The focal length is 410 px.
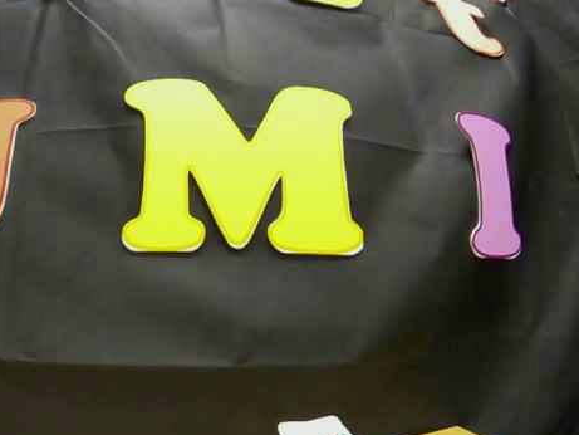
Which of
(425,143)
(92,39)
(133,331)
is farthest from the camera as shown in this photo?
(425,143)

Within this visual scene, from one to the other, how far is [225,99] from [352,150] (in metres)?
0.197

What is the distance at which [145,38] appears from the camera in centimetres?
54.8

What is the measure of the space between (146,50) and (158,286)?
1.314ft

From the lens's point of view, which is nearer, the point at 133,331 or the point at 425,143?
the point at 133,331

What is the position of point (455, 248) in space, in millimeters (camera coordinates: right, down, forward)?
(270, 38, 613)

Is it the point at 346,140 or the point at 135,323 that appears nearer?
the point at 135,323

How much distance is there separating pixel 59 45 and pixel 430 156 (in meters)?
0.605

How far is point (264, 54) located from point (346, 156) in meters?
0.221

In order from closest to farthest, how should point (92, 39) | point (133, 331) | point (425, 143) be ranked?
point (133, 331) → point (92, 39) → point (425, 143)

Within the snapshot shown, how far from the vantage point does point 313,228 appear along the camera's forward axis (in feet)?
1.767

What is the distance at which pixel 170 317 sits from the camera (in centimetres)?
44.7

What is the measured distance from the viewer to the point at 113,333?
41.6cm

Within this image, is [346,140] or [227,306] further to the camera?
[346,140]

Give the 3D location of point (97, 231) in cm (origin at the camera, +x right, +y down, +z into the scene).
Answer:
(-22.9, 1.4, 44.5)

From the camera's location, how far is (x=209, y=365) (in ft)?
1.472

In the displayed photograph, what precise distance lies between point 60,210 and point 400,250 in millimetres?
465

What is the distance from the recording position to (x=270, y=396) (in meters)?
0.471

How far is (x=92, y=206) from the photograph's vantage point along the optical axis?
1.484ft

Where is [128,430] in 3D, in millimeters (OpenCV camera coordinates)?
(-185, 295, 396)

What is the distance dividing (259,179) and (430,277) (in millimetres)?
300

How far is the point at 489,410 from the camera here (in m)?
0.589

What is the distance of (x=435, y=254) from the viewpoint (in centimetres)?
59.8
